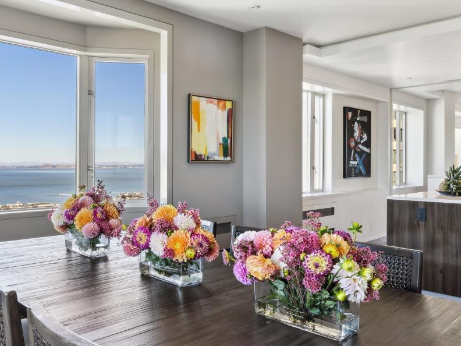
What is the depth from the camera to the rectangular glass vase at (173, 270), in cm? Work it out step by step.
Edges: (139, 265), (202, 275)
Actual size parallel to the image plane ≈ 26.6 cm
Apparent size = √((202 - 139)² + (275 - 265)²) = 64 px
Focal length ≈ 440 px
Distance = focal length · actual size / apparent size = 440 · 26.6 / 64 = 182.9 cm
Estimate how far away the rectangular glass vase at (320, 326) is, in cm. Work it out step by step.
Edges: (254, 300), (359, 325)
Actual size parallel to the image plane ≈ 31.8 cm
Apparent size = √((359 - 254)² + (325 - 300)²) = 108 px
Distance = focal length · actual size / apparent size = 440 · 31.8 / 108 = 129.6 cm
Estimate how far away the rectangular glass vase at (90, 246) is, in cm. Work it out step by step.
Edges: (65, 243), (109, 247)
Actual size parallel to the image plane ≈ 23.4 cm
Apparent size = √((109 - 65)² + (247 - 243)²) = 44 px
Distance = focal length · actual size / apparent size = 440 · 23.4 / 44 = 234.0 cm
